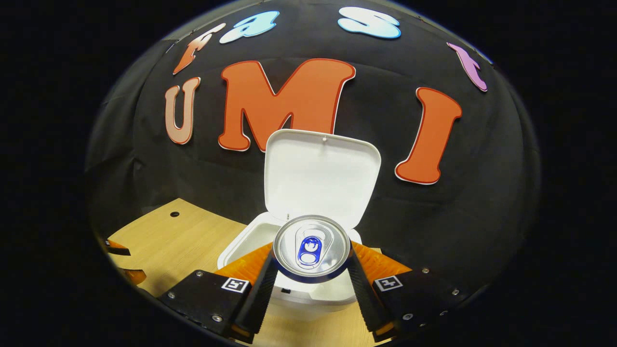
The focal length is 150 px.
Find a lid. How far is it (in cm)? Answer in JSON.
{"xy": [322, 165], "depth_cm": 24.9}
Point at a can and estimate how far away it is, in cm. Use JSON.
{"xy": [311, 245], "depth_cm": 11.1}
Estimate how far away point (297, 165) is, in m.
0.257
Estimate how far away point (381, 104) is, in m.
0.291
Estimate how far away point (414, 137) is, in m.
0.311
